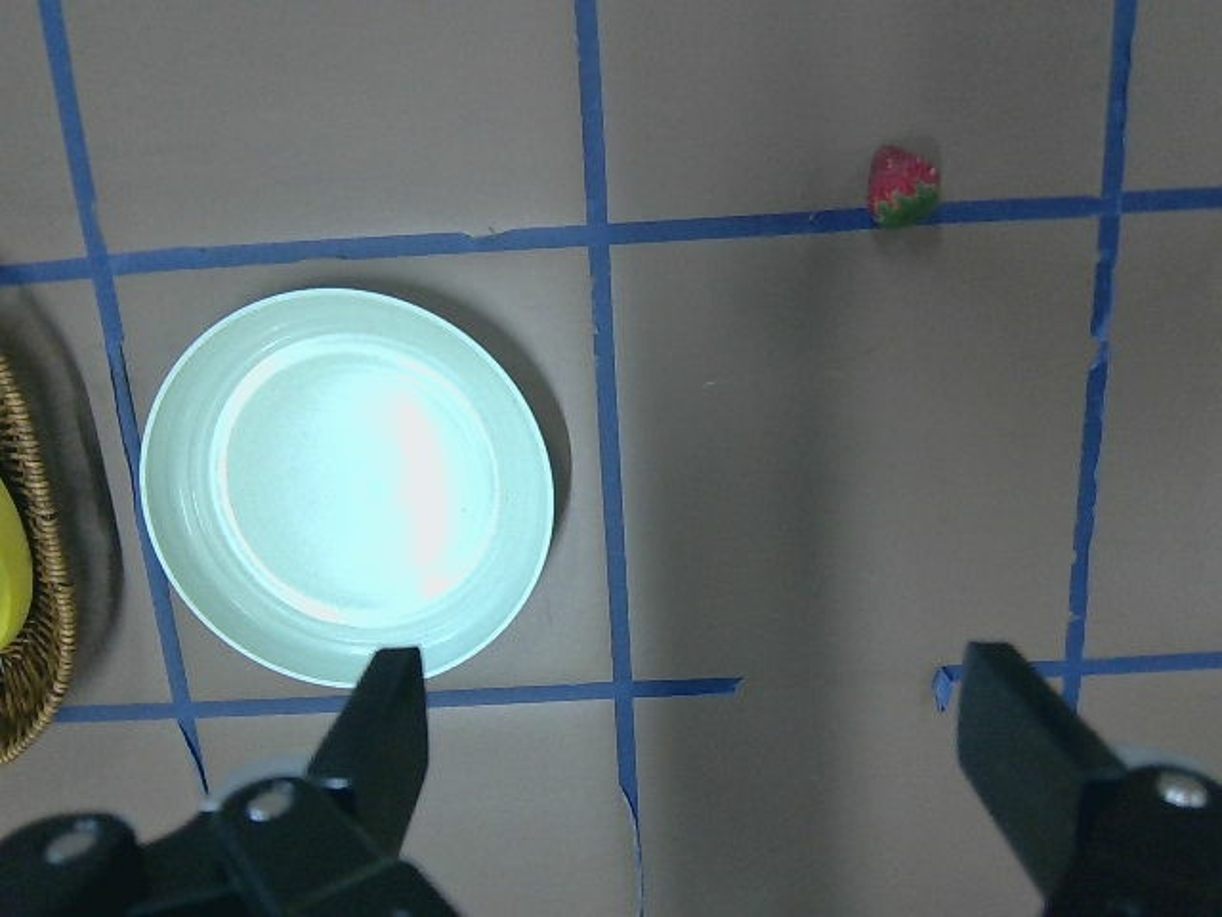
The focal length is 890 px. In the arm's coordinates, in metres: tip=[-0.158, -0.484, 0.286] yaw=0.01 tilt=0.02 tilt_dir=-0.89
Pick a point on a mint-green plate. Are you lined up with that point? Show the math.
Mint-green plate: at (346, 472)
Spot straight below the gripper: (656, 406)
Gap right in the picture ≈ -0.154 m
Gap up in the picture ≈ -0.030 m
Picture right, in the arm's axes = (cos(yaw), sin(yaw)) = (cos(0.01), sin(0.01)) = (1.000, 0.010)
Picture up, in the arm's axes = (-sin(yaw), cos(yaw)) = (-0.010, 1.000)
Move = gap right * picture right + gap up * picture up = -0.154 * (1.000, 0.010) + (-0.030) * (-0.010, 1.000) = (-0.154, -0.032) m
Goal = tip + move = (-0.158, -0.484) + (-0.154, -0.032) = (-0.312, -0.516) m
Distance to move = sqrt((-0.154)^2 + (-0.032)^2) = 0.157 m
Lined up (within 0.02 m)? 0.157 >= 0.02, so no
